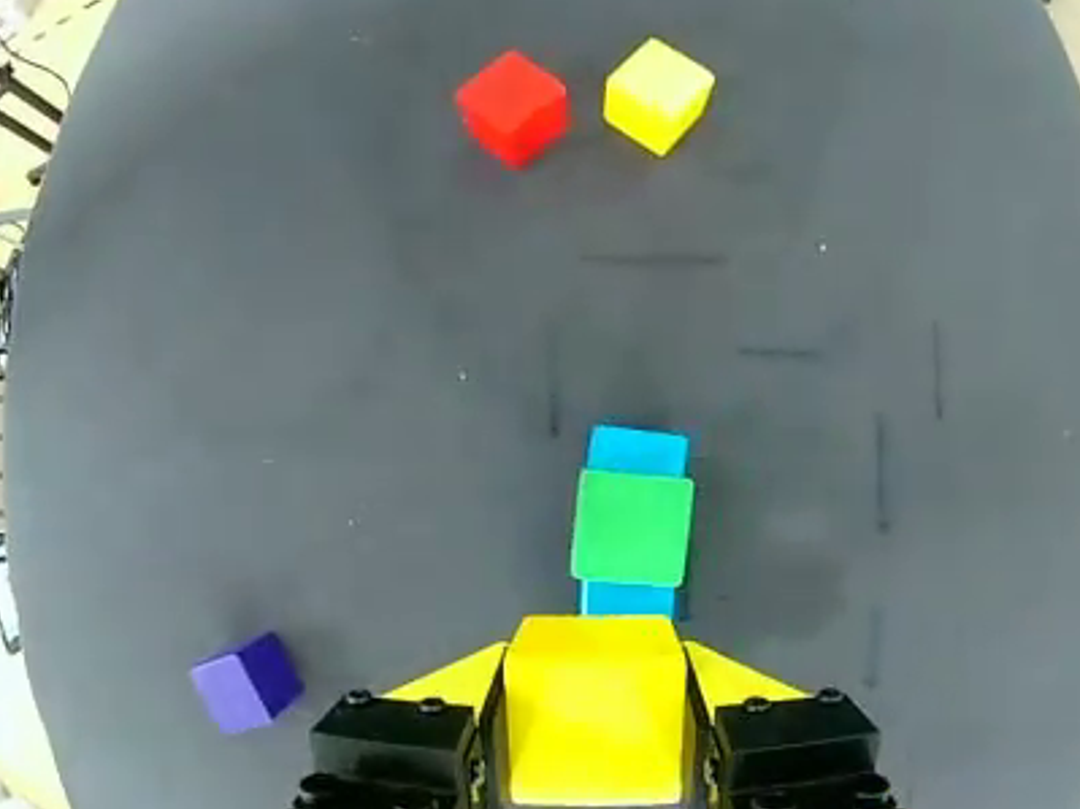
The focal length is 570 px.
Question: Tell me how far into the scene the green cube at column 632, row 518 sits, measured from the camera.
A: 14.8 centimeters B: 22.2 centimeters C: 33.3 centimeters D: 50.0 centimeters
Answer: A

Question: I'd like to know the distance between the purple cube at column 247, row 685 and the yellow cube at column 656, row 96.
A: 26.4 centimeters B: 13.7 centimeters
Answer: A

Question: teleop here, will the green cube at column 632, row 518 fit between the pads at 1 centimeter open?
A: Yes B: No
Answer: B

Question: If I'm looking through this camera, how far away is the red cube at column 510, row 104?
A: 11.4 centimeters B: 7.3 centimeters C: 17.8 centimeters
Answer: C

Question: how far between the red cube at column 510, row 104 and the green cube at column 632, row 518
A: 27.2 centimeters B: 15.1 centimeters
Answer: B

